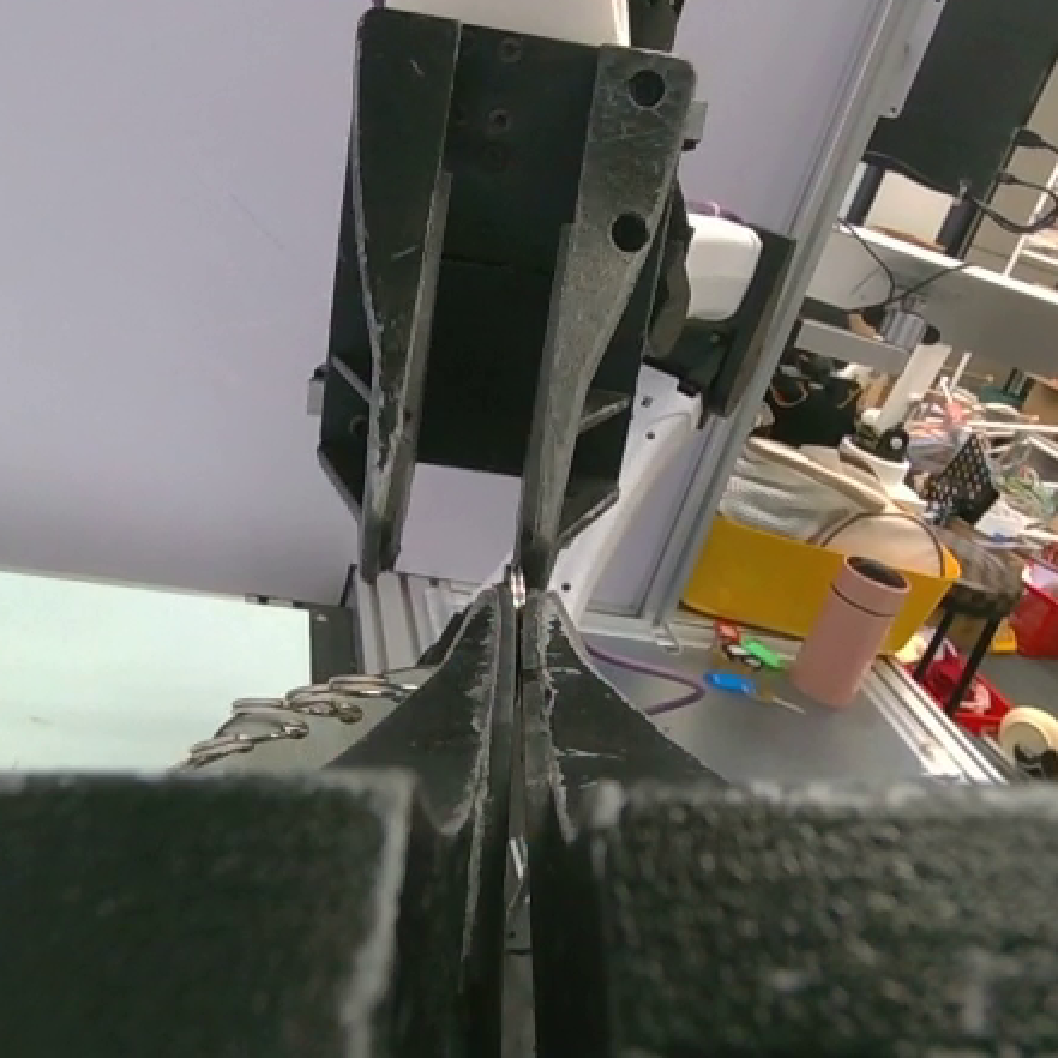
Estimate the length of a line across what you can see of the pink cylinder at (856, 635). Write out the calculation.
Physical span ≈ 6.0 cm
Opposite edges: (819, 617), (879, 647)
Apparent span = √((879 - 819)² + (647 - 617)²) = 67 px
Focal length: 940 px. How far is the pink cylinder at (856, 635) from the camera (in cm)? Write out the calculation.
Distance = focal length · physical span / apparent span = 940 · 6.0 / 67 = 84.2 cm
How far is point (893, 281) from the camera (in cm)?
96.9
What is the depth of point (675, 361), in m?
0.58
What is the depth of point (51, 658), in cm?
64.4
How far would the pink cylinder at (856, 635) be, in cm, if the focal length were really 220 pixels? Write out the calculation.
Distance = focal length · physical span / apparent span = 220 · 6.0 / 67 = 19.7 cm
